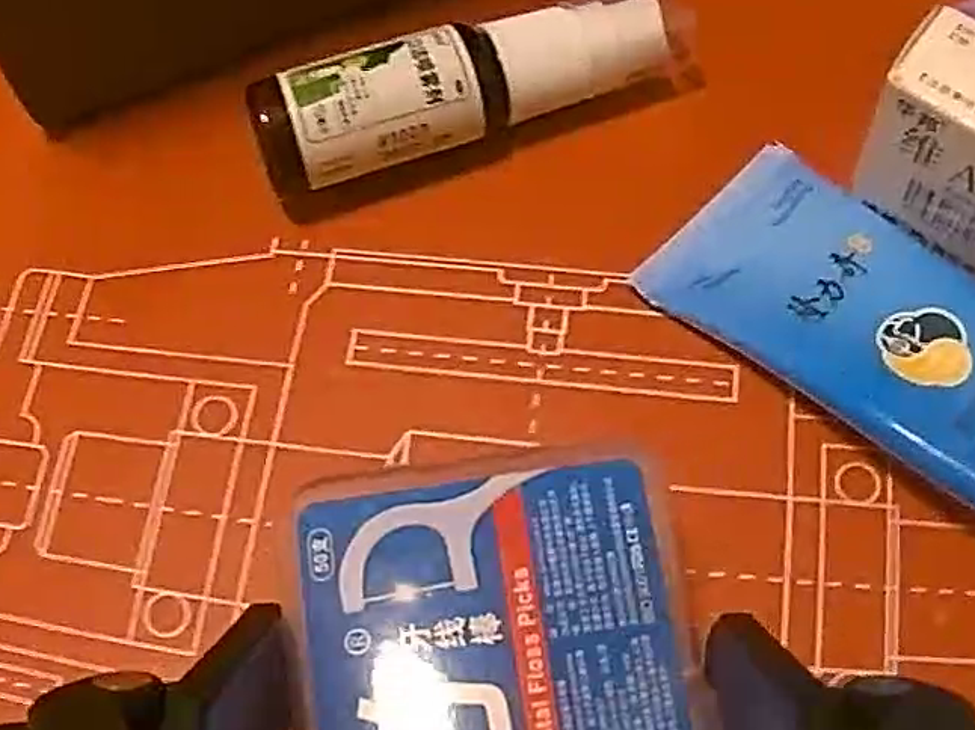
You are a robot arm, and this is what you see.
Query: To set a cup at the far left of the pair in the image, next to which object should it go, the blue tube at column 785, row 270 or the small spray bottle at column 332, row 121? Return JSON.
Result: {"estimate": "the small spray bottle"}
Query: To spot the small spray bottle at column 332, row 121 near the beginning of an edge-to-edge sweep of the photo, should the sweep begin at the right or left edge? Return JSON.
Result: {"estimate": "left"}
